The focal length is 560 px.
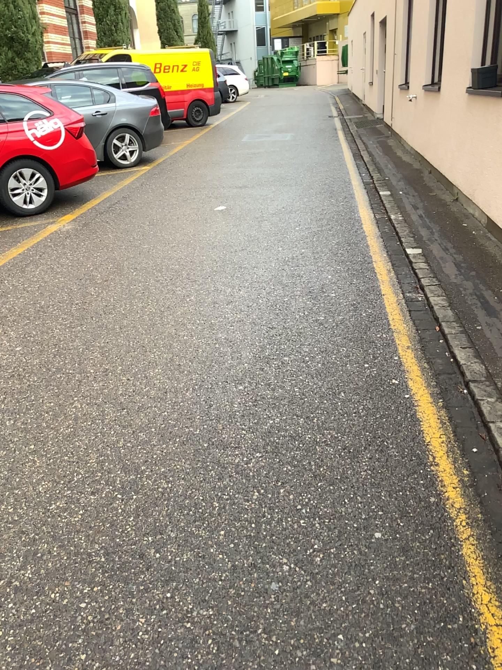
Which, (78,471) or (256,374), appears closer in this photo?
(78,471)

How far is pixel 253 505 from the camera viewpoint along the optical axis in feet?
6.87

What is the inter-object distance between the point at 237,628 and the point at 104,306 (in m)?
2.66

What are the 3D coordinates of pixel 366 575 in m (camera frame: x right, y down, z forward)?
(0.37, 0.80, 1.78)

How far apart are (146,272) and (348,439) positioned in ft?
8.44

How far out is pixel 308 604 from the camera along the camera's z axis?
1.70 metres

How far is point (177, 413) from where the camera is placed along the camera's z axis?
2660 mm

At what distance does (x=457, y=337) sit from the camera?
321cm

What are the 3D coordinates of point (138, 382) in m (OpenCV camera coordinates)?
(-0.59, 0.29, 2.93)

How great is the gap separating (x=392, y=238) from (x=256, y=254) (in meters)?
1.24

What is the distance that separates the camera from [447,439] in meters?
2.40

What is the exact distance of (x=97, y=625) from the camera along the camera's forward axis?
5.44 feet

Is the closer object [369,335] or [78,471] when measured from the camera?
[78,471]

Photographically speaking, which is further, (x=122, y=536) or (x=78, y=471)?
(x=78, y=471)

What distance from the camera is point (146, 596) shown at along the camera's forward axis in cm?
174

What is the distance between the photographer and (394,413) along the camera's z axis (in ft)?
8.52

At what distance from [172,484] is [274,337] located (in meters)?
1.36

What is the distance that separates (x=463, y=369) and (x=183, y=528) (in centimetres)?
173

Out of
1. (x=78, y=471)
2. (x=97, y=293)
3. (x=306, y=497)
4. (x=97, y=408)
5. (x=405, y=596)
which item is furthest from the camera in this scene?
(x=97, y=293)

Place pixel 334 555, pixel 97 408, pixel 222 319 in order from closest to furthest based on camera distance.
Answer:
pixel 334 555, pixel 97 408, pixel 222 319

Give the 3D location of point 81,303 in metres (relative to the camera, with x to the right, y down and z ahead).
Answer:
(-1.19, -0.17, 3.93)

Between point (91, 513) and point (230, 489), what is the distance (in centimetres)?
53

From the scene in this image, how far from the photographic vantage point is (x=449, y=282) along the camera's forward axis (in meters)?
3.93
